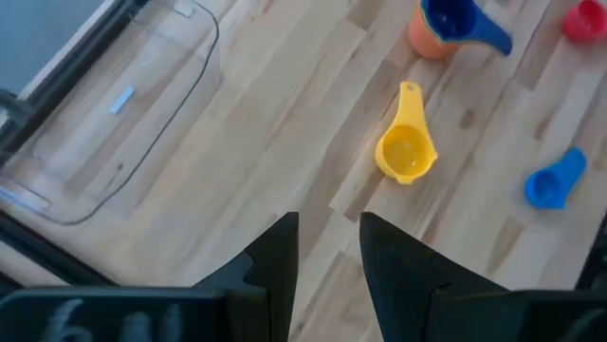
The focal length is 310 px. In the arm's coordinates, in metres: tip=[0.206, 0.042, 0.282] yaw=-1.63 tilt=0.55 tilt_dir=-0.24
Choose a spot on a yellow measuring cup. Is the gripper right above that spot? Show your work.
Yellow measuring cup: at (405, 152)
Going straight down, the gripper lands at: (289, 231)
Offset right in the image ≈ 0.159 m
Offset up in the image ≈ 0.108 m
Image right, in the arm's axes = (cos(yaw), sin(yaw)) = (cos(-1.63), sin(-1.63)) = (-0.059, -0.998)
Image up, in the arm's axes = (-sin(yaw), cos(yaw)) = (0.998, -0.059)
Move = offset right · image right + offset up · image up = 0.159 · (-0.059, -0.998) + 0.108 · (0.998, -0.059) = (0.098, -0.165) m
New position = tip + move = (0.206, 0.042) + (0.098, -0.165) = (0.304, -0.123) m
Distance to move = √(0.098² + (-0.165)²) = 0.192 m
Lined up (within 0.02 m)? 0.192 ≥ 0.02, so no
